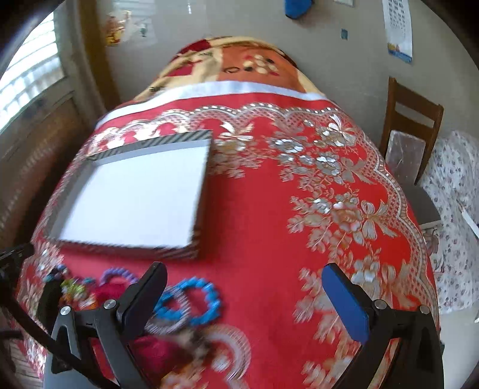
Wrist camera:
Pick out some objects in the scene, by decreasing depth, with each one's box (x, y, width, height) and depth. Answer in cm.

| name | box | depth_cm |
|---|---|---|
| white shallow box | [45, 130, 167, 128] | 26.3 |
| patterned blanket | [18, 41, 421, 348] | 25.7 |
| purple beaded bracelet | [99, 268, 40, 18] | 18.5 |
| blue beaded bracelet | [154, 277, 67, 49] | 16.5 |
| silver bracelet | [145, 287, 46, 48] | 14.2 |

